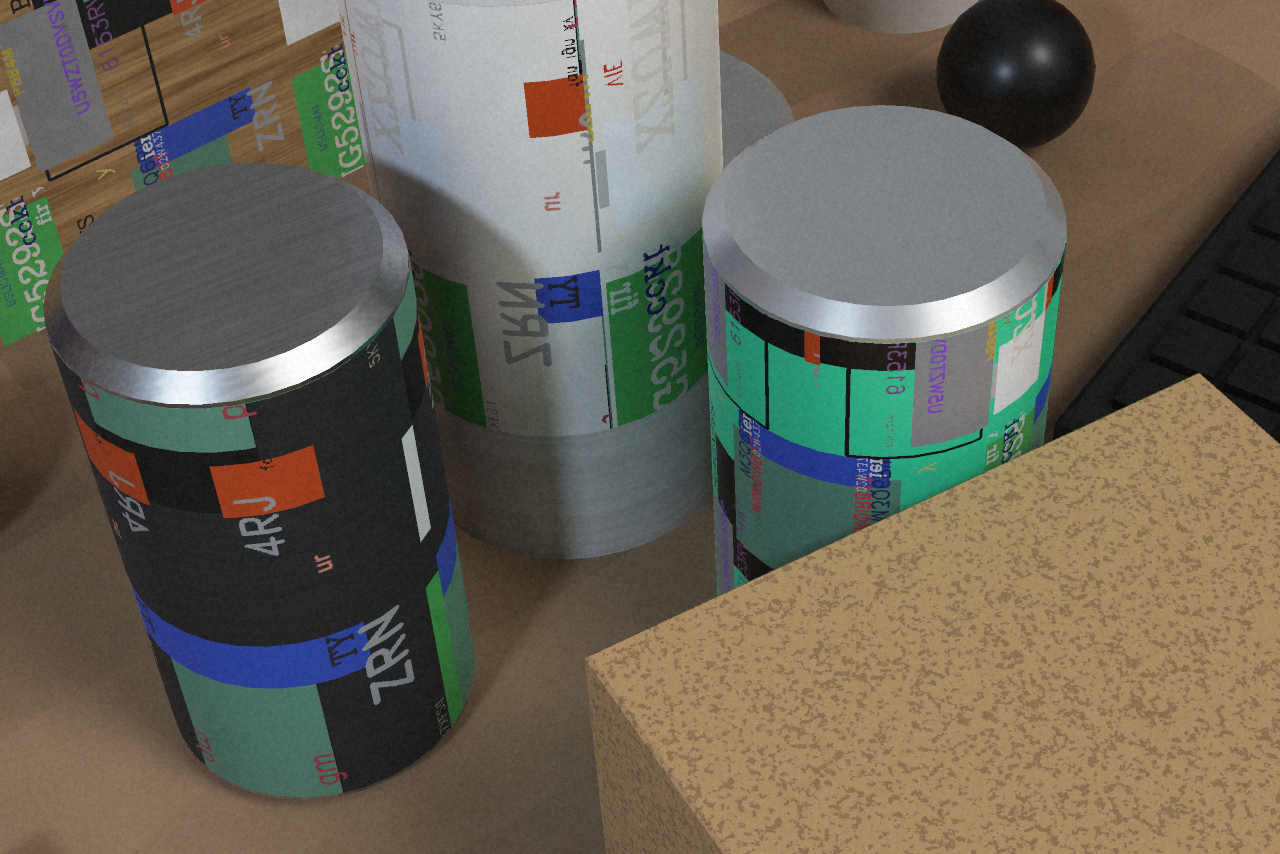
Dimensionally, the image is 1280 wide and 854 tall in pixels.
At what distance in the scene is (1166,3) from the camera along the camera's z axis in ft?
2.097

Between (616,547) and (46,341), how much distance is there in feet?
0.559

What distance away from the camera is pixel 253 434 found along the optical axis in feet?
1.210

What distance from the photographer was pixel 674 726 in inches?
13.65

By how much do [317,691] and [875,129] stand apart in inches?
6.04

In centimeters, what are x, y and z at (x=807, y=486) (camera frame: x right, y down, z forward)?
(3.1, 1.1, 39.6)

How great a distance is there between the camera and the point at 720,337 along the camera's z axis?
1.286 feet

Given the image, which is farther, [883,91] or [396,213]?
[883,91]

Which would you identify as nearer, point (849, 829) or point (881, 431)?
point (849, 829)

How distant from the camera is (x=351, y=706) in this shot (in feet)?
1.393

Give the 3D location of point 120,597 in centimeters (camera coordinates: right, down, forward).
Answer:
(-12.0, 3.9, 49.1)

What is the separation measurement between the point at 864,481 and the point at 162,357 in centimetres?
12.7

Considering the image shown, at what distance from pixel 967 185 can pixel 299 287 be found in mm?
122

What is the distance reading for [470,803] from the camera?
1.458 ft

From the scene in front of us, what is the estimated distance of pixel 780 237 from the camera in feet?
1.246

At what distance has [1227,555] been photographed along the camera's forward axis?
36.7 centimetres

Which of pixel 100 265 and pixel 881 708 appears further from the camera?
pixel 100 265
